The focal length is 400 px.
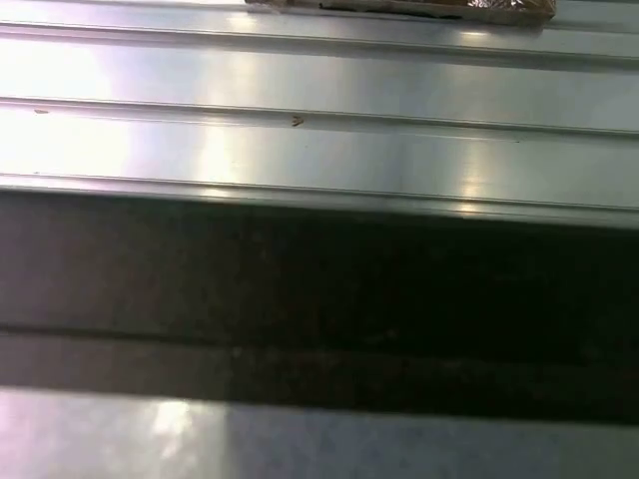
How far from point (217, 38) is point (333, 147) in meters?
0.08

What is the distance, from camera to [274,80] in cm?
20.5

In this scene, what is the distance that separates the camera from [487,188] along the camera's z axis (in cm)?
20.4

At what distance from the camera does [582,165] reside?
203 mm

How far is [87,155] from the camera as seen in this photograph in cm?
20.6

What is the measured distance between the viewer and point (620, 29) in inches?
8.09

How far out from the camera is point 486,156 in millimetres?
205

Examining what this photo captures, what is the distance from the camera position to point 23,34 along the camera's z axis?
0.671 feet

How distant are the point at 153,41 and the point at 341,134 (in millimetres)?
110

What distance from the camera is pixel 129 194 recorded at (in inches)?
8.03

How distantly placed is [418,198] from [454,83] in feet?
0.21

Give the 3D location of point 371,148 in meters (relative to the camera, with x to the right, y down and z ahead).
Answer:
(0.029, -0.050, 0.207)

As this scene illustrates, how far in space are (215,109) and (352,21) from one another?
85 mm

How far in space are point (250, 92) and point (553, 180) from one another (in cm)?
16.3

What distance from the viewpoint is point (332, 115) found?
0.21m

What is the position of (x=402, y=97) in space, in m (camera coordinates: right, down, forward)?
(0.044, -0.076, 0.205)

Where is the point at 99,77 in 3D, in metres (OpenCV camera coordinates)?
(-0.113, -0.087, 0.204)

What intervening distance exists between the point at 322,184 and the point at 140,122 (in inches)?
3.99
